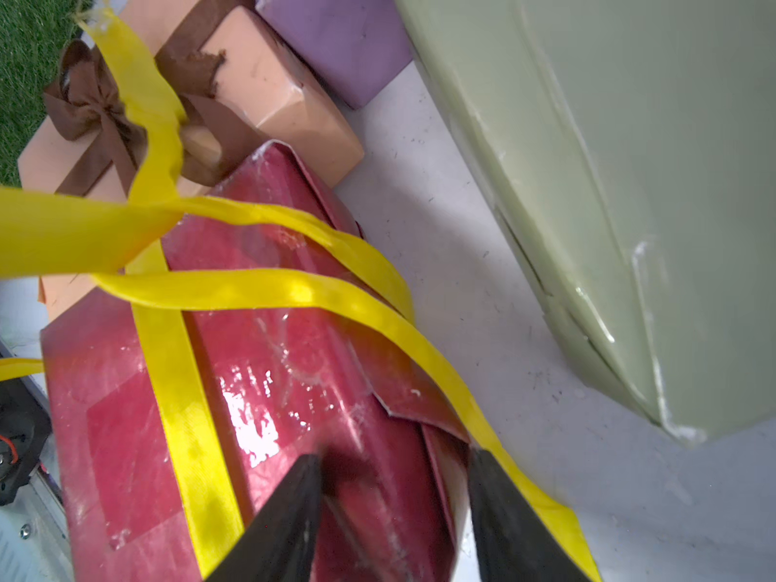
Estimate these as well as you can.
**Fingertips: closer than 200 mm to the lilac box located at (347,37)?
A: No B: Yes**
B

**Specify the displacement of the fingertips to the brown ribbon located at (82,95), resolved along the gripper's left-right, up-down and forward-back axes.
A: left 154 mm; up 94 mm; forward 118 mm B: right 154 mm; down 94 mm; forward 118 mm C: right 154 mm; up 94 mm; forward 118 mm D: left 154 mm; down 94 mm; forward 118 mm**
A

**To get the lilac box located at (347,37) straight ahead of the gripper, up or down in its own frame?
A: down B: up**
B

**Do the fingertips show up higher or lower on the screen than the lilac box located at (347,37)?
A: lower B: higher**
A

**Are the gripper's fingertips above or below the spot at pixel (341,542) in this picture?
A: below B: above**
B

